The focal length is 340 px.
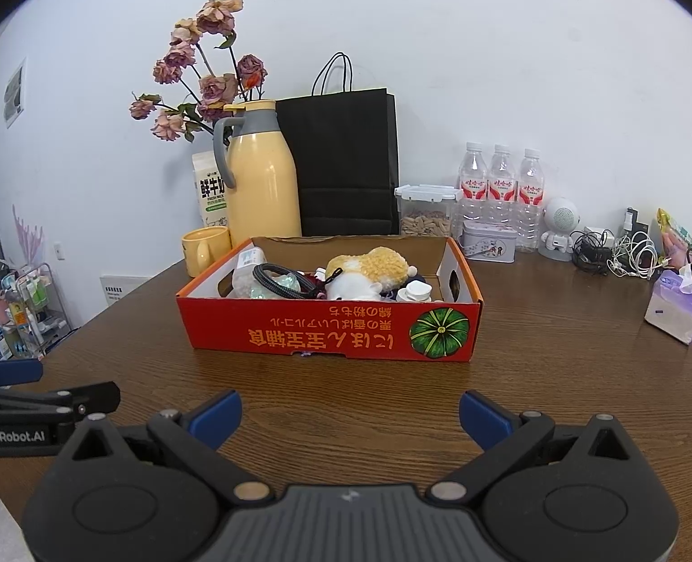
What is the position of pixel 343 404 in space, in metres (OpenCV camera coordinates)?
(-0.003, 0.109, 0.286)

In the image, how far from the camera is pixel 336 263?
1.315 feet

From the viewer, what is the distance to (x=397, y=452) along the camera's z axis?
0.760ft

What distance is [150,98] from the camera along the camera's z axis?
2.015 ft

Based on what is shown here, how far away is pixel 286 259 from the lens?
55.6 cm

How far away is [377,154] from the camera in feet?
1.997

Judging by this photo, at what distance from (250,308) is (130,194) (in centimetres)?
96.0

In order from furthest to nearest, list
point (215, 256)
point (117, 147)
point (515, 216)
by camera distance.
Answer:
point (117, 147), point (515, 216), point (215, 256)

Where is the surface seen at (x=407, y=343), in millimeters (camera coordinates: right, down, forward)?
(61, 62, 327)

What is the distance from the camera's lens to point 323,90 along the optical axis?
2.262ft

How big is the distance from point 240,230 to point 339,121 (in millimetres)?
285

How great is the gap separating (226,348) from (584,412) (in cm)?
38.7

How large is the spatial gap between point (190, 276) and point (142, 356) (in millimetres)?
266

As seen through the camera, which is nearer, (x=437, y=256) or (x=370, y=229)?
(x=437, y=256)

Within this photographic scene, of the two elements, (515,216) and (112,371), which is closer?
(112,371)

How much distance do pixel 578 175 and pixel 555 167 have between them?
0.060m

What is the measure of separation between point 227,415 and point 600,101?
864 mm

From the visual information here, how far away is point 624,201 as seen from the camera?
1.875 ft

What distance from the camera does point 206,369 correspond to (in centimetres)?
33.7

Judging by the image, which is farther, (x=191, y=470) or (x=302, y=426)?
(x=302, y=426)

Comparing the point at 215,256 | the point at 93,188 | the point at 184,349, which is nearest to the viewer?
the point at 184,349

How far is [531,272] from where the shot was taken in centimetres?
55.5

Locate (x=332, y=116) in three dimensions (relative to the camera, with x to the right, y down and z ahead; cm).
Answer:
(-2.8, -33.0, 61.4)
